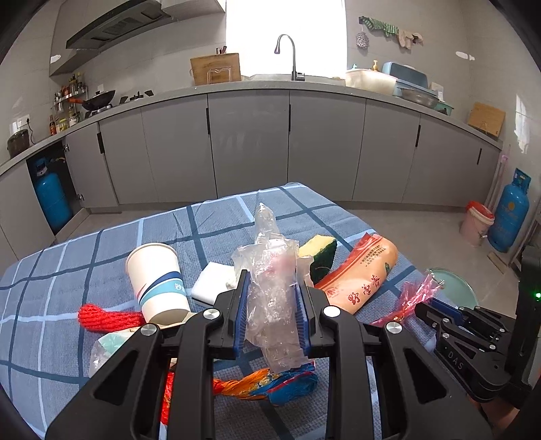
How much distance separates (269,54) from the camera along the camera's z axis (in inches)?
46.55

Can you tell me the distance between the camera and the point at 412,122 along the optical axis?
93.2 cm

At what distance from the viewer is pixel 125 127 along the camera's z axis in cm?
97.1

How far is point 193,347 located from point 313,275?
0.191m

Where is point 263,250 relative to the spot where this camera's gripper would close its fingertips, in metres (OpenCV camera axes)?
(-0.003, -0.017, 0.005)

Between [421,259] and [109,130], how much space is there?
2.055 m

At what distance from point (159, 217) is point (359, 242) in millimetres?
355

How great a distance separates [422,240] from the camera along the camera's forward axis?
1.049 m

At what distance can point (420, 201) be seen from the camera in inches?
49.05

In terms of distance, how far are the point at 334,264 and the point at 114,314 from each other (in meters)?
0.293

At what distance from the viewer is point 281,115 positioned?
0.982 meters

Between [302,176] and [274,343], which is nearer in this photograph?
[274,343]

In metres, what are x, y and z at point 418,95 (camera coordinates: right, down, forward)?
(0.976, -0.819, 0.895)

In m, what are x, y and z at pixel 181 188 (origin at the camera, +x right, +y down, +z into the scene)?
(-0.544, -0.215, 1.221)

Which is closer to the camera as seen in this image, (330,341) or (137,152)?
(330,341)

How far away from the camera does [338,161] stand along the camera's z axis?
1118 mm

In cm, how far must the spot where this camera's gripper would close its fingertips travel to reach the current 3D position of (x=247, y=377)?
9.7

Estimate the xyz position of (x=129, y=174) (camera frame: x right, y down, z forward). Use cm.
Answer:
(-93.1, -32.3, 115.2)

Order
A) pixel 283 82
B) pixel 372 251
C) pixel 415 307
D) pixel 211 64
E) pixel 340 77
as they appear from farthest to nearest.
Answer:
pixel 340 77 → pixel 211 64 → pixel 283 82 → pixel 372 251 → pixel 415 307

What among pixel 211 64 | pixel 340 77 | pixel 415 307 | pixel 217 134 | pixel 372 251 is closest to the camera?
pixel 415 307

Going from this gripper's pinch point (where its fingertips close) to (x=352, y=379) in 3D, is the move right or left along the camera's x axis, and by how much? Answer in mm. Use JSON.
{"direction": "right", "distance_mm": 24}

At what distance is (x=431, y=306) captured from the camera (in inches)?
6.42

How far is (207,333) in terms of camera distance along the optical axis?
0.218 ft

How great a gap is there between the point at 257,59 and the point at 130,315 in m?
1.669

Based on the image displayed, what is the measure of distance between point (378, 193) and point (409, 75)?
1.009 metres

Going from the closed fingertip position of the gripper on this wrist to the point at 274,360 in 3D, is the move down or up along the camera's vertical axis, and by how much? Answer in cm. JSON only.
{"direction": "down", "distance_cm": 5.0}

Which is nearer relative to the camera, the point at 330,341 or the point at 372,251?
the point at 330,341
